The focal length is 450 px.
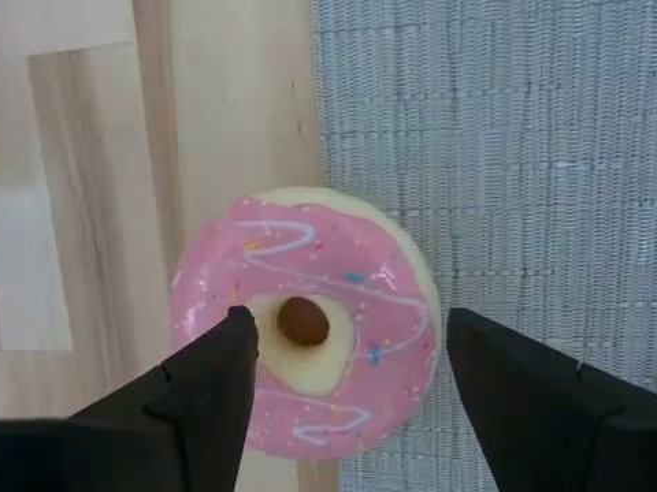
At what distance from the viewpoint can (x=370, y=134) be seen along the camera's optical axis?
137 millimetres

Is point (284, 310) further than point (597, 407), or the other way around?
point (284, 310)

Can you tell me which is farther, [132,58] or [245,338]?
[132,58]

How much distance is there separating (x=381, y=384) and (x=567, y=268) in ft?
0.218

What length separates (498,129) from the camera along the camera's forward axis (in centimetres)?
13.1

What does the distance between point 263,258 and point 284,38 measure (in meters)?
0.069

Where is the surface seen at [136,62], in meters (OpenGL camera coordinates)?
(-0.064, 0.061, -0.144)

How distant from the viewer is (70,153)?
15.3cm

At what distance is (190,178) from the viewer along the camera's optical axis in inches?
5.82

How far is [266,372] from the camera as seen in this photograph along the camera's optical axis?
0.127 m

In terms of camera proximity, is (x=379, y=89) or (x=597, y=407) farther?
(x=379, y=89)

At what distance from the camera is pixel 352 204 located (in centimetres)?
12.1

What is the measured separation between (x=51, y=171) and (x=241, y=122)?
0.075 meters

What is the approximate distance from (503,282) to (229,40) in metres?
0.114

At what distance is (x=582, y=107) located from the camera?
127mm

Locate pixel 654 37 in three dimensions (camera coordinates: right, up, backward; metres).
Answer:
(0.087, 0.056, -0.121)

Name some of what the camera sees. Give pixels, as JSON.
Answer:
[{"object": "pink-iced toy ring donut", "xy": [303, 321]}]

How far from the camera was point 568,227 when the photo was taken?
0.435 feet
